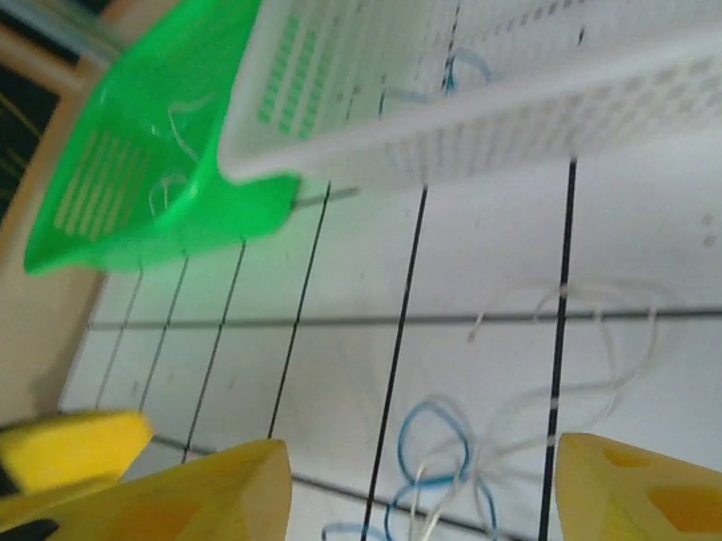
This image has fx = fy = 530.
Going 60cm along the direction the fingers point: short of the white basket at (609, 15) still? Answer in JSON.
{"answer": false}
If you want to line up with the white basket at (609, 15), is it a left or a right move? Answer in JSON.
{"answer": "right"}
